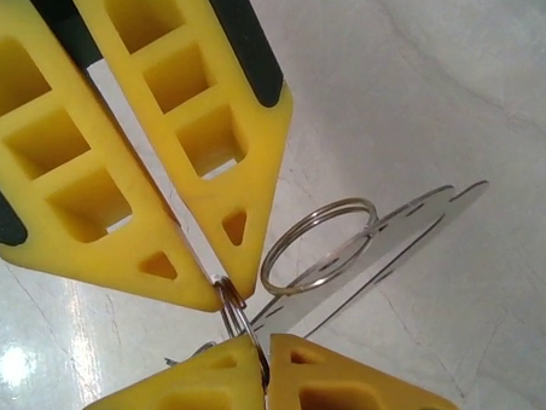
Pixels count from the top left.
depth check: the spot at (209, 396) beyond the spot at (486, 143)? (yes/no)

no

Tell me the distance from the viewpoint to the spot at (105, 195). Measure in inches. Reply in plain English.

The range from the camera to the spot at (105, 195) is 3 inches.

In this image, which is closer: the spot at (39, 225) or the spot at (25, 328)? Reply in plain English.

Looking at the spot at (39, 225) and the spot at (25, 328), the camera sits closer to the spot at (39, 225).

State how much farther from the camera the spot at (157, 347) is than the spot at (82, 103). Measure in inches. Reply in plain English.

The difference in camera distance, the spot at (157, 347) minus the spot at (82, 103), is 9 inches.

